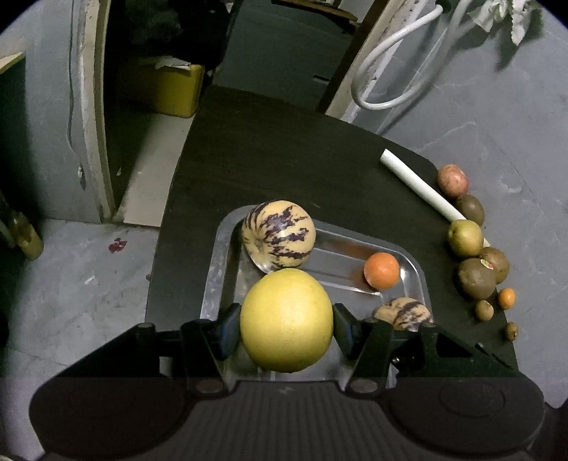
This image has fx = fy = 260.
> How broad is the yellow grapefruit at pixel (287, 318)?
Best guess: 4.7 centimetres.
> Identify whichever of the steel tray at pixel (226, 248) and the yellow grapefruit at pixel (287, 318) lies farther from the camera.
Probably the steel tray.
